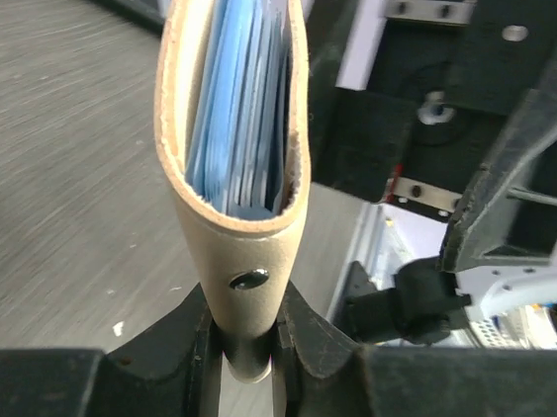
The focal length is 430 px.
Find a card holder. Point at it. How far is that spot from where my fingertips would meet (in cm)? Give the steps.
Where the fingertips would meet: at (242, 280), depth ≈ 14.9 cm
Card holder: at (240, 194), depth ≈ 6.6 cm
Forward = object depth - fingertip depth = 6.6 - 14.9 = -8.3 cm
Right of the fingertips ≈ 0.2 cm
Down from the fingertips ≈ -2.3 cm
Distance = √(forward² + right² + down²) = √((-8.3)² + 0.2² + (-2.3)²) = 8.6 cm
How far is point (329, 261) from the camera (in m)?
0.579
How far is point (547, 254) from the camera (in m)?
0.159
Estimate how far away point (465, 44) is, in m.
0.175
